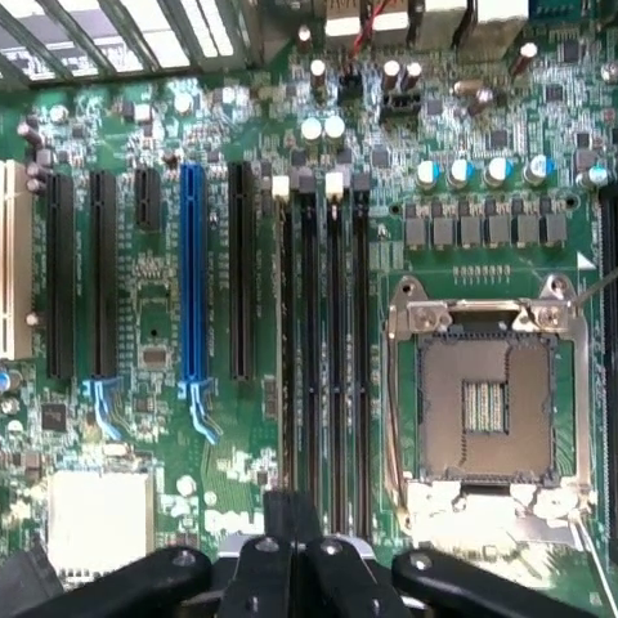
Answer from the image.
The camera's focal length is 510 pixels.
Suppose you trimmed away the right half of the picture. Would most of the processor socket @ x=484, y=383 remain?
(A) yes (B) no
(B) no
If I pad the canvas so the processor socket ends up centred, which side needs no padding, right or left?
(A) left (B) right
(A) left
